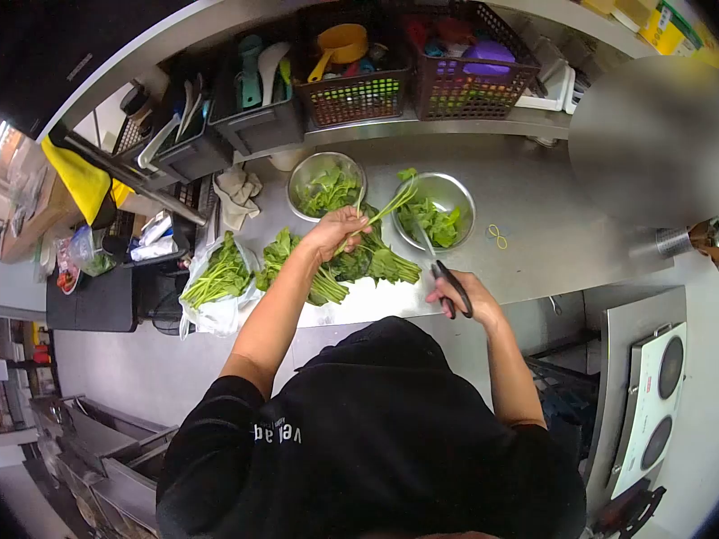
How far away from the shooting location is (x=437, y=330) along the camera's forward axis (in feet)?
5.050

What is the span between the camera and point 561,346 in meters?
1.353

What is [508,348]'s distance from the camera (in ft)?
1.257

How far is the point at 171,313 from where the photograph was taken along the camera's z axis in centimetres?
101.2

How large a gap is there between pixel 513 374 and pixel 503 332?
2.94 inches

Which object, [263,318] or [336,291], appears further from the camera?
[336,291]

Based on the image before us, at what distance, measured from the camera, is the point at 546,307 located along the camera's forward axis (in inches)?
50.70

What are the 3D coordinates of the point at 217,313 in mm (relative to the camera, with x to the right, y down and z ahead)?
(-360, 110, 624)

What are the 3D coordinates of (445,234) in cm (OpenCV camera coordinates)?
(20.0, -8.3, 62.1)

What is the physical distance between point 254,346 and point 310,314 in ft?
1.923

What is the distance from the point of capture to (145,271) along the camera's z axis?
0.977 meters

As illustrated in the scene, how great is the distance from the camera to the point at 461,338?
138.3cm

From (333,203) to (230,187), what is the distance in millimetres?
295

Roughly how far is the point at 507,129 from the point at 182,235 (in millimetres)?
985

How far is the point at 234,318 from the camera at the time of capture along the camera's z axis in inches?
23.95

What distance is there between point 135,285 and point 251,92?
43.66 inches

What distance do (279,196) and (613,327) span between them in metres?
1.034

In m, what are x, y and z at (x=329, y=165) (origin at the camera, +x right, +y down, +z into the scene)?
(-0.078, -0.275, 0.686)

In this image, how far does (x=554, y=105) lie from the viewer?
1.215 feet
